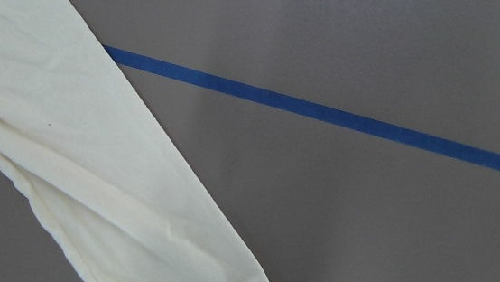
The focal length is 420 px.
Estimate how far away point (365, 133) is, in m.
0.241
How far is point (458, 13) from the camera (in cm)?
24.1
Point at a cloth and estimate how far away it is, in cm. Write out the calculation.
Position in the image: (49, 107)
Edges: (19, 190), (140, 100)
Apparent span = sqrt((140 - 19)**2 + (190 - 100)**2) = 151 px
True span ~ 9.4 cm
Distance from the camera = focal length * true span / apparent span = 420 * 9.4 / 151 = 26.1 cm
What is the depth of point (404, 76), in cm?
24.1
